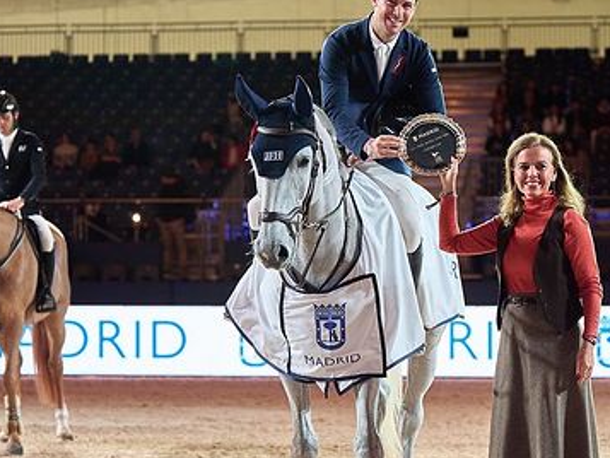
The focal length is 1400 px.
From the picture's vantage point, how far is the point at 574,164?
71.1 ft

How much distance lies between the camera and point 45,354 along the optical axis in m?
12.4

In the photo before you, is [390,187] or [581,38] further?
[581,38]

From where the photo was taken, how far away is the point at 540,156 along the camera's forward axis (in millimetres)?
6712

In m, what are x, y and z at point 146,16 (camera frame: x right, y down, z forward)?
(-3.27, -4.38, 29.01)

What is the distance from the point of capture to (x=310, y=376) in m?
6.75

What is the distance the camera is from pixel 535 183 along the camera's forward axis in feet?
22.0

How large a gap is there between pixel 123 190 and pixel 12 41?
24.3 ft

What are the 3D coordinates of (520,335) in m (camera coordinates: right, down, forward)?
(1.03, 0.51, 6.64)

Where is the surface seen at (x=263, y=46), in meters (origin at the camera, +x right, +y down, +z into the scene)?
(-0.82, -3.64, 28.14)

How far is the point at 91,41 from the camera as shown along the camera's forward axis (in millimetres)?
29031

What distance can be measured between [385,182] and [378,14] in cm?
89

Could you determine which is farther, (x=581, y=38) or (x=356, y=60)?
(x=581, y=38)

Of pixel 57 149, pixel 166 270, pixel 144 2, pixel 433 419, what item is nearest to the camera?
pixel 433 419

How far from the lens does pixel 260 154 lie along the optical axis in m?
6.39

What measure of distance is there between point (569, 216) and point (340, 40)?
171 centimetres

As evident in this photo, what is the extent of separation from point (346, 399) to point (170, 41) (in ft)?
44.2

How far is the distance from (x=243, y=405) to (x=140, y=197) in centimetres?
791

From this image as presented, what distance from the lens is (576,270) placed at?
6528mm

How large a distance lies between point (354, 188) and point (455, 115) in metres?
20.1

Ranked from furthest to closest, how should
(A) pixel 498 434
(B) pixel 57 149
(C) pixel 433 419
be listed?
(B) pixel 57 149
(C) pixel 433 419
(A) pixel 498 434

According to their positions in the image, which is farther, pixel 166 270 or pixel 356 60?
pixel 166 270

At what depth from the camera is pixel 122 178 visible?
76.9ft
